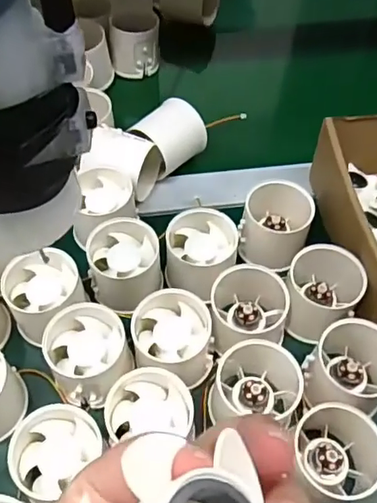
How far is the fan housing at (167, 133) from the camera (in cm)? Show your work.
Edges: (177, 97), (158, 180)
Actual span ~ 7.4 cm
Span in pixels = sqrt((177 - 158)**2 + (180 - 97)**2) = 85 px
Focal length ~ 530 px
Depth = focal length * actual span / span in pixels = 530 * 7.4 / 85 = 46.1 cm
